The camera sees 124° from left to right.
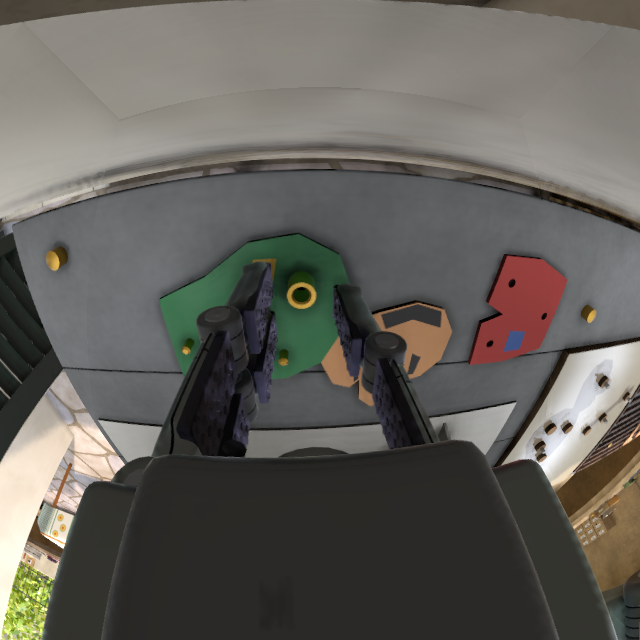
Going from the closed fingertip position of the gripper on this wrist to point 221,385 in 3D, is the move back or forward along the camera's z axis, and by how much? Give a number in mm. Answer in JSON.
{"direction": "back", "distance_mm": 59}

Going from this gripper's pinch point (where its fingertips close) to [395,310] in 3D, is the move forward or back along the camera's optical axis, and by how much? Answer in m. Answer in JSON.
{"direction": "forward", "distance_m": 0.048}

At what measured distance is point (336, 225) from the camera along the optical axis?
0.15 meters

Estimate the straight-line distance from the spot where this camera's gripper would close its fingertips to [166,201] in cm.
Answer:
10.2

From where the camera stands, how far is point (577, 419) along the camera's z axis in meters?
0.28

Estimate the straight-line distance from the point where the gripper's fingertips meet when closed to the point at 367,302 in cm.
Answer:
6.2

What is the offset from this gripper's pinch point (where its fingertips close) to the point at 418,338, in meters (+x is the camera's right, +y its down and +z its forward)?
(0.074, 0.012, 0.061)

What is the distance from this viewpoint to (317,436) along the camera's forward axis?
9.49 inches

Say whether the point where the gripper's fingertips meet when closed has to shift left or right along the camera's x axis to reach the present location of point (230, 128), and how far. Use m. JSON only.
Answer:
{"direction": "left", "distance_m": 0.017}

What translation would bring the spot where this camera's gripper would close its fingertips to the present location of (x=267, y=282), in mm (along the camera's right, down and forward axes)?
(-15, -16, -8)

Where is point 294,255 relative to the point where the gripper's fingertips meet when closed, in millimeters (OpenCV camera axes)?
(-7, -35, 26)

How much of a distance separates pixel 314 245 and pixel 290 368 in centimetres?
8.6

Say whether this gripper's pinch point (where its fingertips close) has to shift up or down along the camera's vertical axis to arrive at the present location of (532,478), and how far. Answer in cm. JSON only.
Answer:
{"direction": "down", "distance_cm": 2.7}

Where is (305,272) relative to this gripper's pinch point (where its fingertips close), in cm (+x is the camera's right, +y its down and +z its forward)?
(-0.1, -2.7, 3.1)

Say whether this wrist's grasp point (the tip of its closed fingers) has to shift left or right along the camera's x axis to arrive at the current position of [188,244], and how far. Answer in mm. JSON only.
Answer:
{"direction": "left", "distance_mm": 68}

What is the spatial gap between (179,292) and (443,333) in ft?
0.57

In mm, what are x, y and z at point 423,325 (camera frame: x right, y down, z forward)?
(68, 4, 188)

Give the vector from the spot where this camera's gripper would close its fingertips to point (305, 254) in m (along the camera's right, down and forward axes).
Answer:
(-0.001, -0.036, 0.026)

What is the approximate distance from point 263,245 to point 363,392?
129 millimetres

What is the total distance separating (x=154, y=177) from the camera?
0.81m
